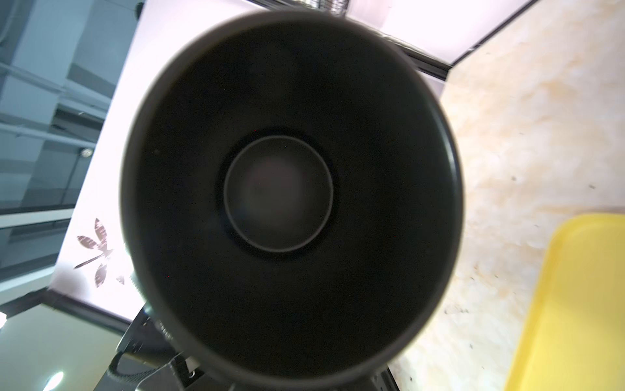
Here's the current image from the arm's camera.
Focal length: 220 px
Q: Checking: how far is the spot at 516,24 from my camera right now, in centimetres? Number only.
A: 42.2
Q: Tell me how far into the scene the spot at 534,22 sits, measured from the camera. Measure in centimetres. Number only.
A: 38.2
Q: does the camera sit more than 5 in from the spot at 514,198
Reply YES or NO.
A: YES.
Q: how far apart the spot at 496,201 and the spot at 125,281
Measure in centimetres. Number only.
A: 95.5
